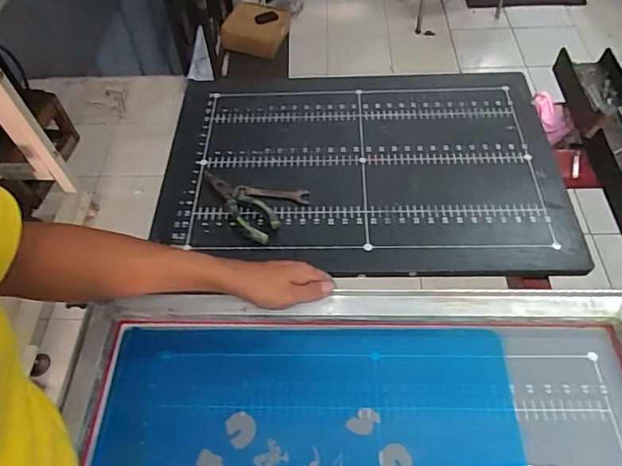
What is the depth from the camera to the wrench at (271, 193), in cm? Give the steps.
Opposite edges: (236, 191), (308, 196)
Actual size across the line of sight ≈ 10.6 cm
Apparent size = √((308 − 236)² + (196 − 191)²) = 72 px
Focal length ≈ 470 px
Depth = focal length × actual size ÷ apparent size = 470 × 10.6 ÷ 72 = 69.2 cm
